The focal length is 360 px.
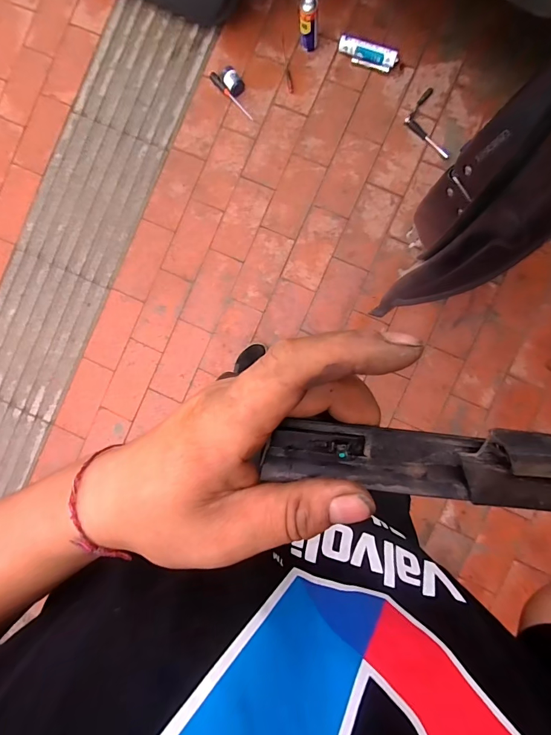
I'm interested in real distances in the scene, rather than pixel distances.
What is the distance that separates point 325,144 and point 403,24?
0.534 meters

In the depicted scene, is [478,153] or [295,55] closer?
[478,153]

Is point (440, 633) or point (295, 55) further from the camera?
point (295, 55)

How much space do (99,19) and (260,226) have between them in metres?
1.094

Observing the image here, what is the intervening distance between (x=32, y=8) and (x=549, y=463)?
91.07 inches

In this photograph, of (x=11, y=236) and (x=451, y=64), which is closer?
(x=451, y=64)

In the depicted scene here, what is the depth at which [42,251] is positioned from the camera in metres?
1.454

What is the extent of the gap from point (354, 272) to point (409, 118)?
0.602m

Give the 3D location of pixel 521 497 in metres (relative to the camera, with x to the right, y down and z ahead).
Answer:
(0.102, 0.054, 0.150)

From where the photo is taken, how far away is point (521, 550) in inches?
52.76

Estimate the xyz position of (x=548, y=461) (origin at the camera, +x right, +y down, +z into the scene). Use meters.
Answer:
(0.112, 0.038, 0.148)

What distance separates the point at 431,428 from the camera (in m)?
1.340

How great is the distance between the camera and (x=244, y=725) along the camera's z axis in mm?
139

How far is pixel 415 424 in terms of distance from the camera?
1361 millimetres

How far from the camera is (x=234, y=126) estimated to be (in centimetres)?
140.4

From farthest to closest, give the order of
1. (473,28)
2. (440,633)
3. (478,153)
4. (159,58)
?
(159,58), (473,28), (478,153), (440,633)

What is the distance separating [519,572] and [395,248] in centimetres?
128.1

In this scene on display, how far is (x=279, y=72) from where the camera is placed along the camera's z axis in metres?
1.392

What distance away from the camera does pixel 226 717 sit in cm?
13.9

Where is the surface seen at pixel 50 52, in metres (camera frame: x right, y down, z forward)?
(-0.921, -1.287, 1.477)

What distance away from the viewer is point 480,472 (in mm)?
152

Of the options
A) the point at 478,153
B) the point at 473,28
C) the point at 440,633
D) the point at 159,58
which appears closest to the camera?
the point at 440,633

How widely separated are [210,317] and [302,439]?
1.309 m
